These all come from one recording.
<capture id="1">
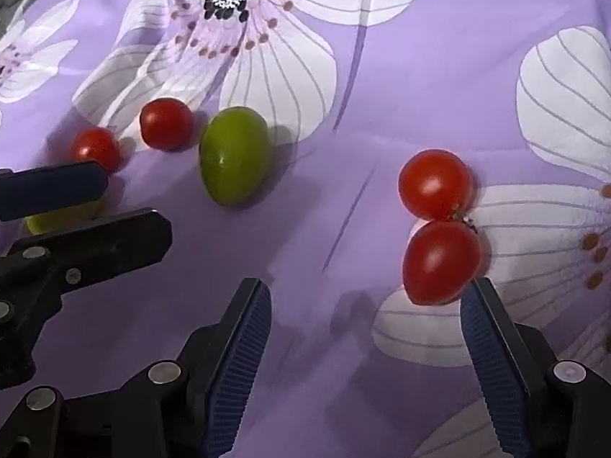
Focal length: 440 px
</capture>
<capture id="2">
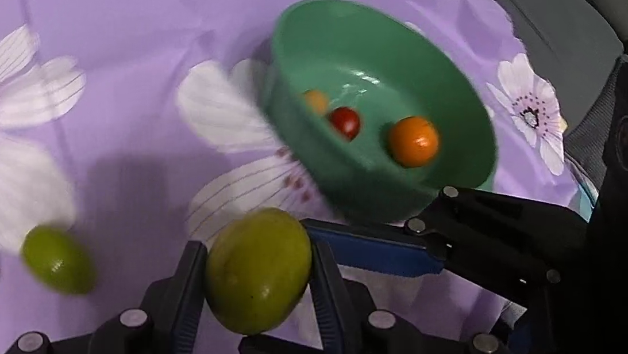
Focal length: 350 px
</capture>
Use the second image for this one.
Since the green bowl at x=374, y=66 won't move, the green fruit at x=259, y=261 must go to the right in the image to meet it.
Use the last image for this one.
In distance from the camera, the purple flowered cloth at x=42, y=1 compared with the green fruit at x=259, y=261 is farther.
